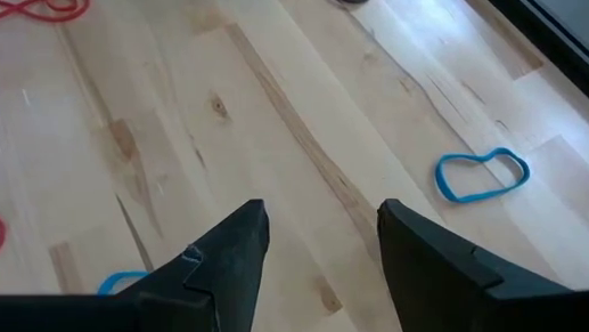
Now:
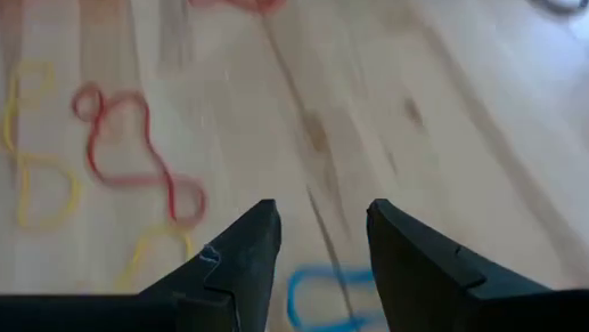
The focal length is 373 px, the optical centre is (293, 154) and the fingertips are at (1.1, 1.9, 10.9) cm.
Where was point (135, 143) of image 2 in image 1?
out of view
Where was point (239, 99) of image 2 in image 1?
[40, 118]
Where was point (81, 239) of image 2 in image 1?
out of view
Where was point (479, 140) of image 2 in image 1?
[280, 126]
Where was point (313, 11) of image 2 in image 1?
[119, 17]
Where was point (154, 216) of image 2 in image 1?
out of view
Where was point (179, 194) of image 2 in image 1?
out of view
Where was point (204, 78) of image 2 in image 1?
out of view
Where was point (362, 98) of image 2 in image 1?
[171, 100]
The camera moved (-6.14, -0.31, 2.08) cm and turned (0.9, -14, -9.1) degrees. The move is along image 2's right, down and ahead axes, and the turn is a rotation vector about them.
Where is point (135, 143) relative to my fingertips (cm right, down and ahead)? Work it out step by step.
Same point in image 1: out of view, so can't triangulate
Depth: about 24.2 cm
Right of the camera = (x - centre x) * depth / focal length = (135 - 293) * 24.2 / 373 = -10.3 cm
Down from the camera = (y - centre y) * depth / focal length = (143 - 154) * 24.2 / 373 = -0.7 cm
Offset = (right, down, depth) - fingertips = (-10.3, -0.7, 24.2) - (1.1, 1.9, 10.9) = (-11.4, -2.6, 13.3) cm
Between the fingers? no
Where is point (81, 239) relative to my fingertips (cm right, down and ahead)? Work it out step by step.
Same point in image 1: out of view, so can't triangulate
Depth: about 21.5 cm
Right of the camera = (x - centre x) * depth / focal length = (81 - 293) * 21.5 / 373 = -12.2 cm
Down from the camera = (y - centre y) * depth / focal length = (239 - 154) * 21.5 / 373 = 4.9 cm
Offset = (right, down, depth) - fingertips = (-12.2, 4.9, 21.5) - (1.1, 1.9, 10.9) = (-13.3, 3.0, 10.6) cm
Between the fingers? no
